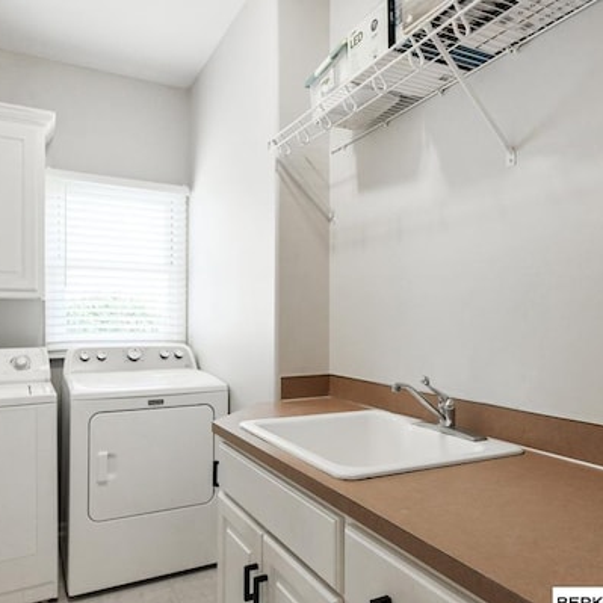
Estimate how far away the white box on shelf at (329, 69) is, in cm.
163.9
